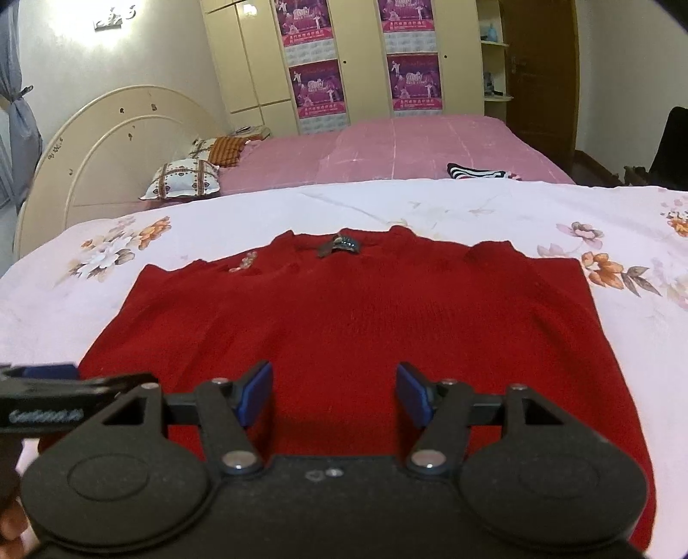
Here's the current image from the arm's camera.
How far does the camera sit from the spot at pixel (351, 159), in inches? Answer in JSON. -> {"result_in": 45.3}
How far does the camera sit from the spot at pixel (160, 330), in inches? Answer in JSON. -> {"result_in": 9.4}
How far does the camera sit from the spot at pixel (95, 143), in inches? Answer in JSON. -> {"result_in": 40.7}
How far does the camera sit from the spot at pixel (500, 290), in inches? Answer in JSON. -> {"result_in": 8.2}
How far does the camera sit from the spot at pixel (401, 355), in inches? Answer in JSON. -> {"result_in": 7.3}
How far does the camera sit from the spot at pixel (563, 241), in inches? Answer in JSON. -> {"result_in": 10.6}
